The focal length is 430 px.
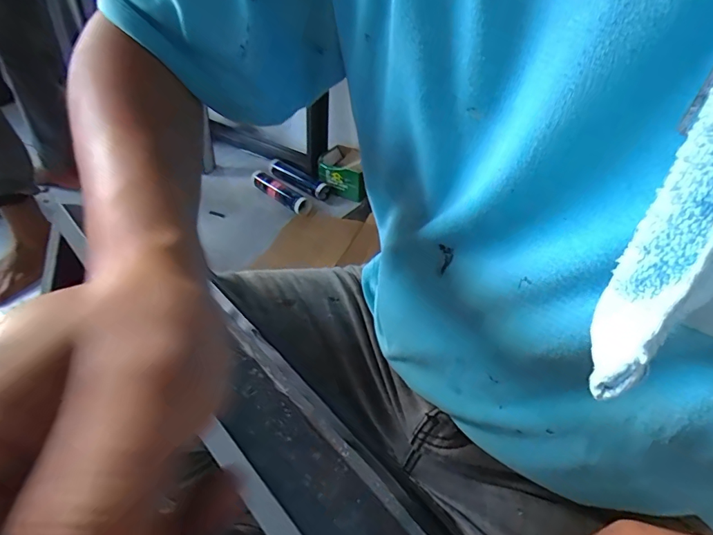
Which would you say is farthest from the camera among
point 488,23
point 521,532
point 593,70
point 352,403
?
point 352,403

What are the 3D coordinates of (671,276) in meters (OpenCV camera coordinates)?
(0.107, 0.003, 0.147)

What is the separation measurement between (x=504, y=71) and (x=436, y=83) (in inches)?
1.32

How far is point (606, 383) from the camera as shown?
14.1 cm

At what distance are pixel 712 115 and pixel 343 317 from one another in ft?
0.958

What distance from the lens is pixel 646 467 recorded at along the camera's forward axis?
0.223 metres

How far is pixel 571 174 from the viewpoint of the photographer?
0.179 m

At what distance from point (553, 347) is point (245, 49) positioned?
240 millimetres

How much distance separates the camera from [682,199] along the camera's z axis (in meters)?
0.138

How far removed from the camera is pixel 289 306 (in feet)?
1.195

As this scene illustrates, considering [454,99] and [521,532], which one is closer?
[454,99]

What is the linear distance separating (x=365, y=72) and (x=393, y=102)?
29mm

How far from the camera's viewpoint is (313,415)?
0.236m

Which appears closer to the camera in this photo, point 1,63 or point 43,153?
point 1,63

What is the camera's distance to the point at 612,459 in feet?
0.750

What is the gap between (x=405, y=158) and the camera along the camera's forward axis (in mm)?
268

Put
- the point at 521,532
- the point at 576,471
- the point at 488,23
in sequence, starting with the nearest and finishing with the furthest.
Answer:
1. the point at 488,23
2. the point at 576,471
3. the point at 521,532

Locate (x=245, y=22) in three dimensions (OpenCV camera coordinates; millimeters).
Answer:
(-62, -137, 243)

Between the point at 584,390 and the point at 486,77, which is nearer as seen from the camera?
the point at 486,77

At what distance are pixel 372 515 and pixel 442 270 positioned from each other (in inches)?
5.44

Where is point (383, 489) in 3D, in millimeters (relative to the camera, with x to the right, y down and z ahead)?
(13, 108, 210)

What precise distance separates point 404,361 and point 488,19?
22.2 cm

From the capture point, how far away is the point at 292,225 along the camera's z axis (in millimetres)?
1103
